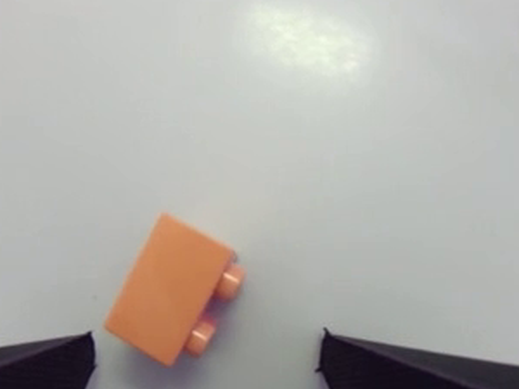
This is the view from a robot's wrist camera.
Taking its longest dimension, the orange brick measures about 1.3 inches.
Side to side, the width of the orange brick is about 0.9 inches.
